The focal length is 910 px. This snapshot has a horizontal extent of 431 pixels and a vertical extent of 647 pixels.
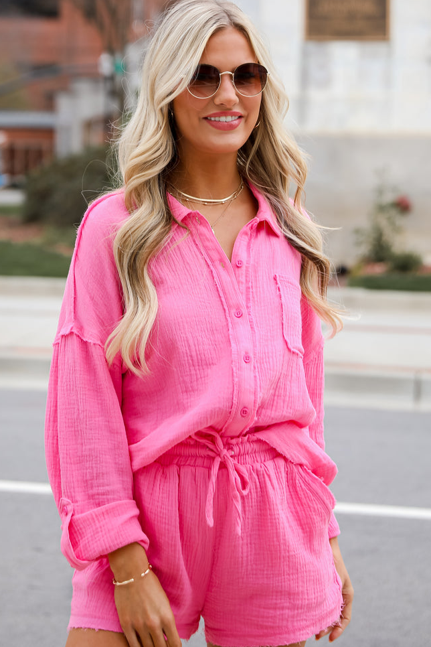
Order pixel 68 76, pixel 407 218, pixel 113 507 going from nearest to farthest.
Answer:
pixel 113 507 → pixel 407 218 → pixel 68 76

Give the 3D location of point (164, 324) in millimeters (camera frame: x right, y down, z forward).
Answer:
(-102, 2, 1846)

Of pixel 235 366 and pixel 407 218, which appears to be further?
pixel 407 218

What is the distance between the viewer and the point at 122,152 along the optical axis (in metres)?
2.07

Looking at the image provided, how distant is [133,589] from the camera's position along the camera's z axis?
1782 millimetres

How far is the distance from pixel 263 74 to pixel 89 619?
3.94ft

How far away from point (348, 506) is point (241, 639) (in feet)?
11.4

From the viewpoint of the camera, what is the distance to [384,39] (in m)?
15.6

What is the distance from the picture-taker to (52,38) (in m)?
50.8

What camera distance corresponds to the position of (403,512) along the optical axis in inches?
205

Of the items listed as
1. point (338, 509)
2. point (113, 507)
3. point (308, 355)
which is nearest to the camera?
point (113, 507)

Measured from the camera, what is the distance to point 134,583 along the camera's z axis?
1.79 metres

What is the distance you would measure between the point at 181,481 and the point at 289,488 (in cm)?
24

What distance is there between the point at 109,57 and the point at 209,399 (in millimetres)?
22371

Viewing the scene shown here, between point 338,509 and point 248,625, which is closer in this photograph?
point 248,625

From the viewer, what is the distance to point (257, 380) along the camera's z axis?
6.12ft

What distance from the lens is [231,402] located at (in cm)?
183

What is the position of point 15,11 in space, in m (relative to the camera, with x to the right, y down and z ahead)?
(-11.15, -17.33, 50.29)

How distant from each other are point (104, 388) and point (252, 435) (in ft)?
1.07

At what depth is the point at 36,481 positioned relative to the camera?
563 centimetres

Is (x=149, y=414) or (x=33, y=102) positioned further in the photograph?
(x=33, y=102)

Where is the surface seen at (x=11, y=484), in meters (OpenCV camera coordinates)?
(-1.25, 0.98, 5.57)

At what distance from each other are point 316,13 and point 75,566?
15.2 meters
